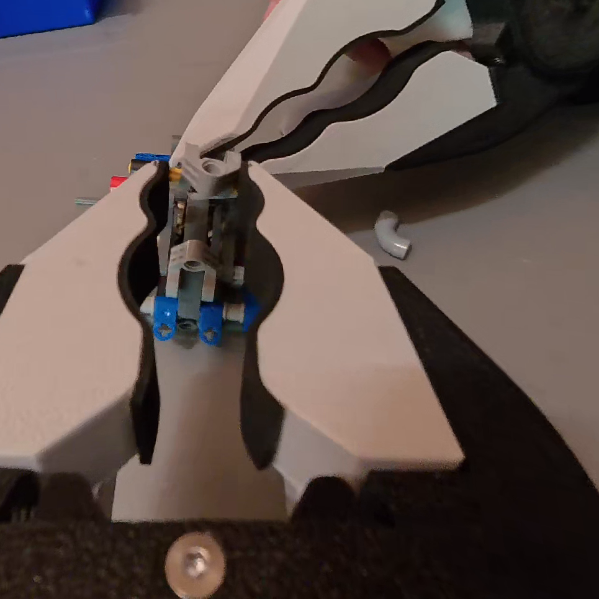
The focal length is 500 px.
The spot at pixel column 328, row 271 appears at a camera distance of 98 millimetres.
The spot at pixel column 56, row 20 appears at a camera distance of 282 millimetres.
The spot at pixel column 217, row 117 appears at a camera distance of 145 millimetres.
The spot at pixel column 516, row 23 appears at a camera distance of 155 millimetres.
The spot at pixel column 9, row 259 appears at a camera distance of 204 millimetres.
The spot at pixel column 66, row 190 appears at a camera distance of 224 millimetres.
